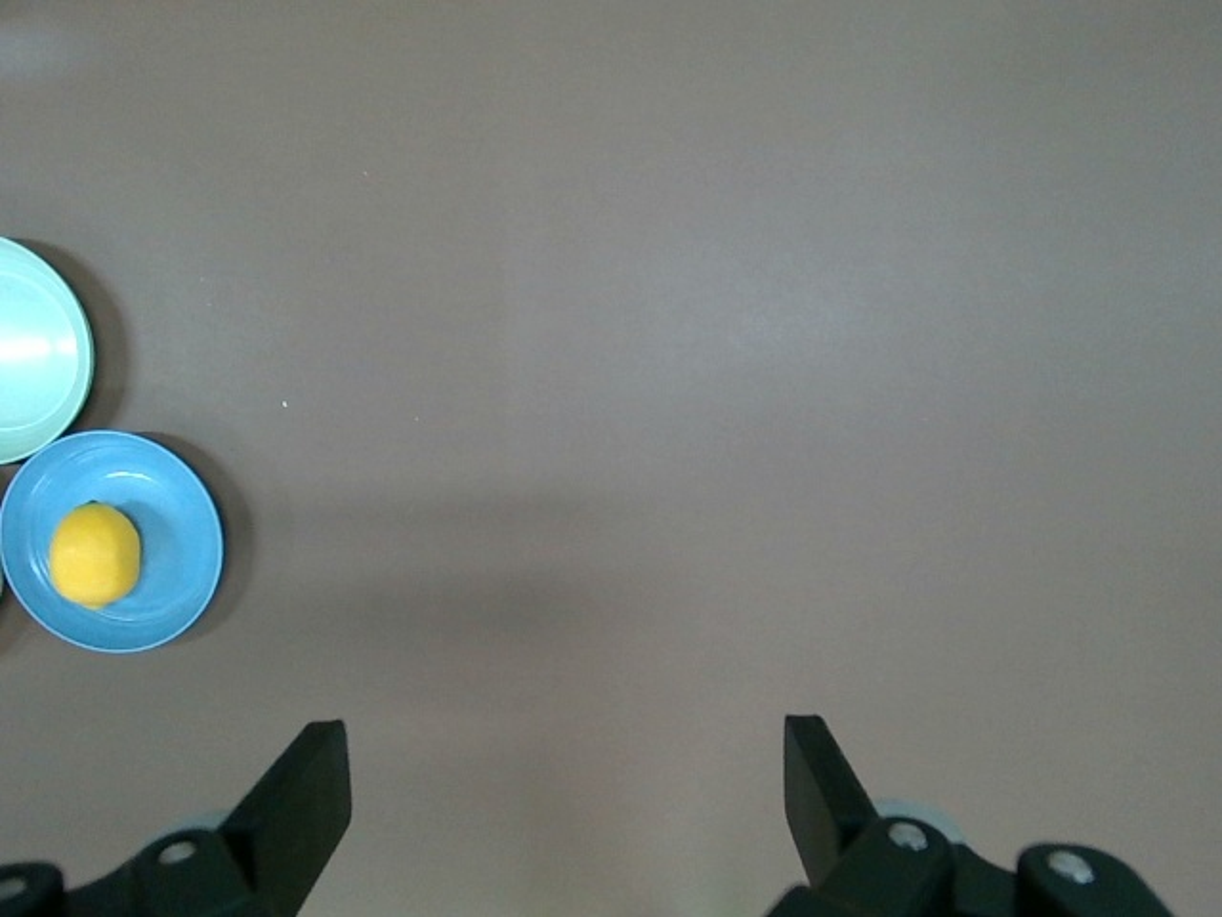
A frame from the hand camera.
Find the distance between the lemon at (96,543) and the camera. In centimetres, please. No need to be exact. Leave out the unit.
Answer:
61
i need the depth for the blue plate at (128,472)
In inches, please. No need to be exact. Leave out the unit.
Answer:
26
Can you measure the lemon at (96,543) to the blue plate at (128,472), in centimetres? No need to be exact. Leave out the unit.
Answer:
7
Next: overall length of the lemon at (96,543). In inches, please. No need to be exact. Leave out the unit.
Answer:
4
